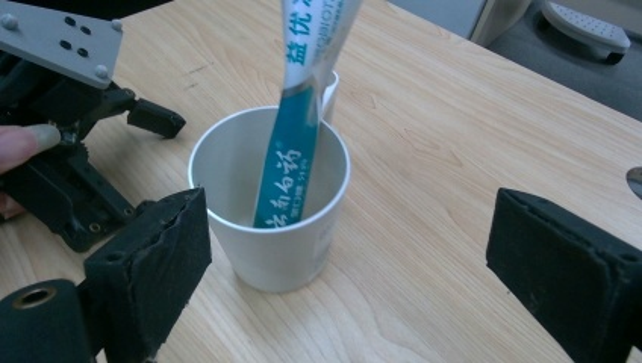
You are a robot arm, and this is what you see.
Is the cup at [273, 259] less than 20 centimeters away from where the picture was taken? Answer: yes
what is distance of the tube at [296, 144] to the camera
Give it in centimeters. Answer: ~14.8 centimeters
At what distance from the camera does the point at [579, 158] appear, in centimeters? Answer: ~30.0 centimeters
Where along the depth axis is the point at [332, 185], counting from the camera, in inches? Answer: ~7.2 inches
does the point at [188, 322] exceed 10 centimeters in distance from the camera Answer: yes
